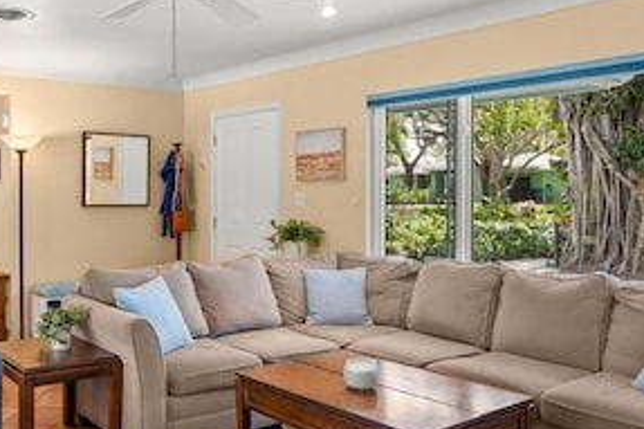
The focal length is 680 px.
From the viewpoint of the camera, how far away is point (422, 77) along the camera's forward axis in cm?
476

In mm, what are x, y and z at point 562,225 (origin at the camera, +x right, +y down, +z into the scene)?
(1398, 56, 4325)

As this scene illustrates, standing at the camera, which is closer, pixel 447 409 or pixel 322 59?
pixel 447 409

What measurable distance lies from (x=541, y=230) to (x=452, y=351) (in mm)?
1059

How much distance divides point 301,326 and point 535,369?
4.82ft

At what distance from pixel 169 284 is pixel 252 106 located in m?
2.43

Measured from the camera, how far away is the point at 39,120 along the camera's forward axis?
5.73 m

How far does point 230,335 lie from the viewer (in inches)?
160

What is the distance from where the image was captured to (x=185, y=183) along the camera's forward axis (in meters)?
6.65

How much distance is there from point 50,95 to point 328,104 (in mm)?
2541

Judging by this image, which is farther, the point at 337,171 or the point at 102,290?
the point at 337,171

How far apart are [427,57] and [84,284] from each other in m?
2.72

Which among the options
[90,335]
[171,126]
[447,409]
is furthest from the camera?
[171,126]

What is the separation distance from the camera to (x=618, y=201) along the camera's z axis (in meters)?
4.09

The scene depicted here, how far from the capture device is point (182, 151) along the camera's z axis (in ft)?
22.1

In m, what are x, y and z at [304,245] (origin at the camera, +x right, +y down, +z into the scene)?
(-0.17, 0.24, 5.47)

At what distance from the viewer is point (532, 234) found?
446 cm

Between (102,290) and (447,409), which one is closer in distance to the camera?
(447,409)

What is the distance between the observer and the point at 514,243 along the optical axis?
454 cm

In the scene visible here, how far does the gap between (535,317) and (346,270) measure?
130 centimetres

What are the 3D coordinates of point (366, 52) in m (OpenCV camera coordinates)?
(0.31, -1.21, 5.08)

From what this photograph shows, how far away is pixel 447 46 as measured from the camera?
4615mm

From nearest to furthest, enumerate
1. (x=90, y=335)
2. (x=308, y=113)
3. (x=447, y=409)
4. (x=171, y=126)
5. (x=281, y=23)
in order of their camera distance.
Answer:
(x=447, y=409) < (x=90, y=335) < (x=281, y=23) < (x=308, y=113) < (x=171, y=126)
